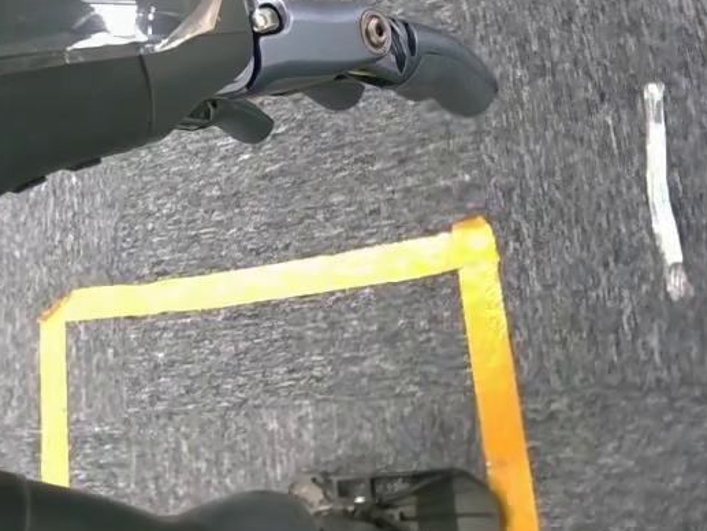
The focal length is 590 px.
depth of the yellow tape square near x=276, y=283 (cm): 59.6
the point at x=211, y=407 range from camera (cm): 59.5
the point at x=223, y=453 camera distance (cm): 58.4
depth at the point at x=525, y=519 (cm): 51.0
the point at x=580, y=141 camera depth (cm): 54.3
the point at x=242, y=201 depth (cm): 61.6
